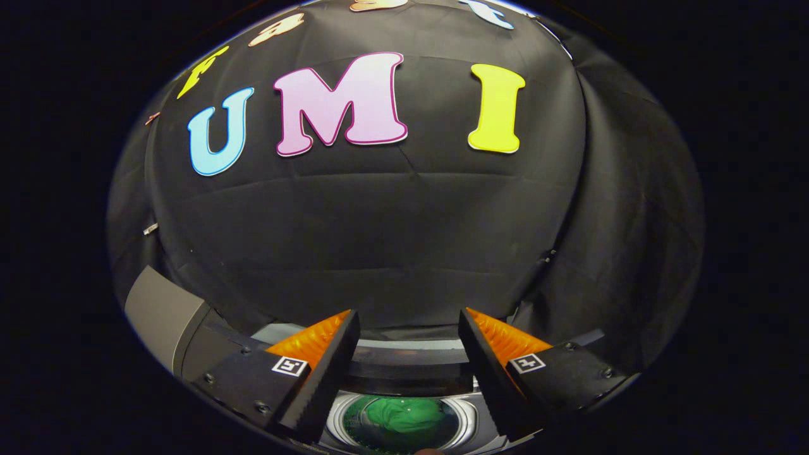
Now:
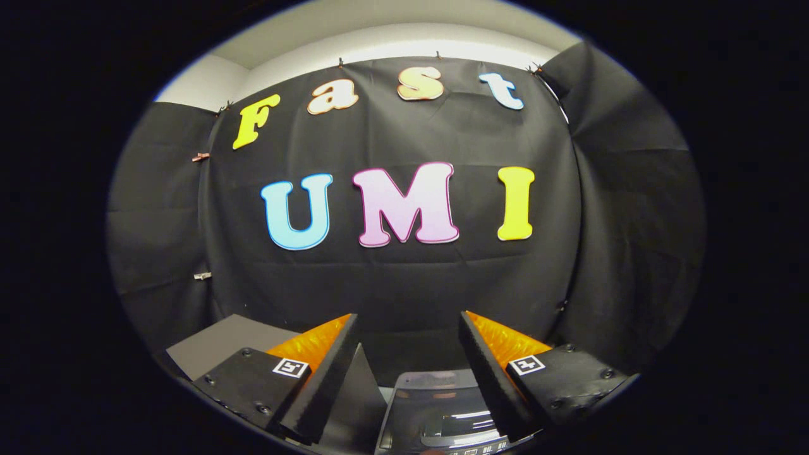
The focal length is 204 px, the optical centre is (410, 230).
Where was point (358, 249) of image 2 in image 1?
[277, 162]
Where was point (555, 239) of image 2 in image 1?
[550, 165]
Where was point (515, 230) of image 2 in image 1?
[494, 141]
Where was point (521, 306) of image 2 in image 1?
[495, 249]
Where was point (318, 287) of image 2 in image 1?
[243, 216]
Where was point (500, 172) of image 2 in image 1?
[475, 67]
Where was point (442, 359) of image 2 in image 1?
[392, 309]
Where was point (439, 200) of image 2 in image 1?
[380, 90]
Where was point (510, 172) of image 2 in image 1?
[490, 70]
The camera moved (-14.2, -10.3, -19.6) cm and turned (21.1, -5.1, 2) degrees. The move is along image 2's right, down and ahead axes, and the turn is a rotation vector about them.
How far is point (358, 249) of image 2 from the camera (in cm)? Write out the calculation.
Same point in image 1: (277, 162)
Lens distortion: too large to triangulate
Depth ≈ 71.8 cm
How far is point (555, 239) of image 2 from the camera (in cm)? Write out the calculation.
Same point in image 1: (550, 165)
Lens distortion: too large to triangulate
Depth ≈ 69.0 cm
